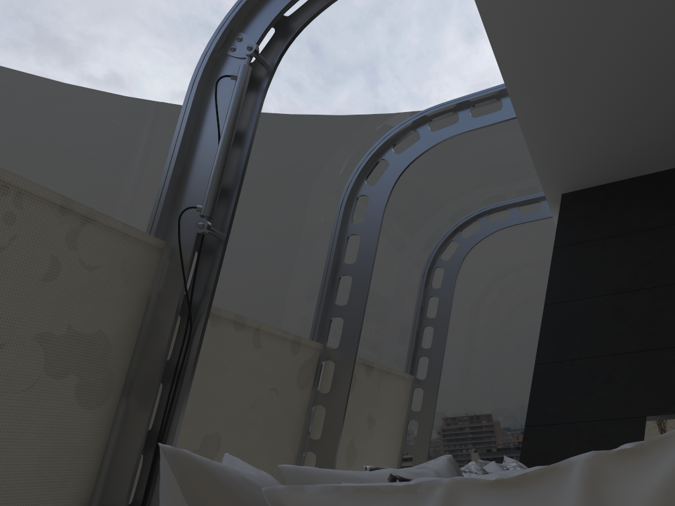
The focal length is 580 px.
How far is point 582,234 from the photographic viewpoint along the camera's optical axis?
14.8ft

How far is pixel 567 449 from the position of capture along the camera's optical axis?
4109mm

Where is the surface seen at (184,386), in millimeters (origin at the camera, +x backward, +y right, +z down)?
(-2446, -641, 559)

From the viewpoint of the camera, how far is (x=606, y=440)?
4.02 metres

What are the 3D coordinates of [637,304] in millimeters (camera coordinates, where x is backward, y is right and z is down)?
(-4185, 2150, 366)

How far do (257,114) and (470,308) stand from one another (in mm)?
3463

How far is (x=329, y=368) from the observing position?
403 cm

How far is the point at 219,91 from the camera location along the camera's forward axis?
2764 millimetres

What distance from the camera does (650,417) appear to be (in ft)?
13.4

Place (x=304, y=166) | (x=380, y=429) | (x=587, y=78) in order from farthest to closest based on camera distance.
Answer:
(x=380, y=429) → (x=304, y=166) → (x=587, y=78)

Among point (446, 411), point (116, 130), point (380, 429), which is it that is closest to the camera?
point (116, 130)

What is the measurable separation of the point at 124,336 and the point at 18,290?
517 millimetres

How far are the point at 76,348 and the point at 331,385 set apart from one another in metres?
1.93

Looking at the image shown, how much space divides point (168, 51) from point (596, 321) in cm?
342

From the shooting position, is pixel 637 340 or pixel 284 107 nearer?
pixel 284 107

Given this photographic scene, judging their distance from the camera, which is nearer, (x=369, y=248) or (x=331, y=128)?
(x=331, y=128)

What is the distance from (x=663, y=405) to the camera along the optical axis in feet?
12.9

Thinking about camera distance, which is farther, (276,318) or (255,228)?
(276,318)

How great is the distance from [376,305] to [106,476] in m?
2.77

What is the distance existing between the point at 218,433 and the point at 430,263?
324 cm

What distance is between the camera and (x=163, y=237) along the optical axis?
8.66 feet

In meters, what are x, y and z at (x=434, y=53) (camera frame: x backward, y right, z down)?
(-3.52, 0.59, -1.20)

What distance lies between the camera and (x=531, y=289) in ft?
17.6
